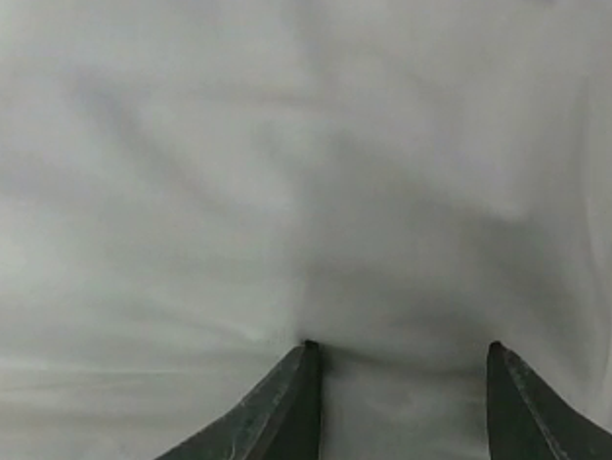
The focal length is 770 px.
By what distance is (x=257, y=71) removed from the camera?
0.476 ft

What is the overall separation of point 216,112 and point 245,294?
0.035 m

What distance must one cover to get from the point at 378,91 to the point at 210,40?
0.105 ft

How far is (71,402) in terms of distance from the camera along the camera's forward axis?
0.153m

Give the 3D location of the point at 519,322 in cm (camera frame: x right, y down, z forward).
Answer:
(4.4, 1.9, 15.5)

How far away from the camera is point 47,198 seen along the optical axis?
146 millimetres

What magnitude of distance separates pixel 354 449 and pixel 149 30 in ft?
0.297

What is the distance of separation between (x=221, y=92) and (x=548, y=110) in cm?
6.3

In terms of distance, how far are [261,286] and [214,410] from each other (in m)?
0.027

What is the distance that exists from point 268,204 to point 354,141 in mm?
20

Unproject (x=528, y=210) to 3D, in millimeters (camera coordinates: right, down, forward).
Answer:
(45, -4, 149)

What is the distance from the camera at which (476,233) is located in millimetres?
150

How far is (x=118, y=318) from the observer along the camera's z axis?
0.150m

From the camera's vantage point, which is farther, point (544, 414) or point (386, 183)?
point (386, 183)

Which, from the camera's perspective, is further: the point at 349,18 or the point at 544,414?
the point at 349,18

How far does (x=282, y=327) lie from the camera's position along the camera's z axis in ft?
0.504

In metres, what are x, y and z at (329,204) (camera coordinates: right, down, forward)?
(0.005, -0.005, 0.149)

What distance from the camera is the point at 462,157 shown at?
0.483 feet

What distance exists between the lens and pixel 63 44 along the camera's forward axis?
5.64 inches

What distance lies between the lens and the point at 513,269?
152mm

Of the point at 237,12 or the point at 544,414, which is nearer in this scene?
the point at 544,414
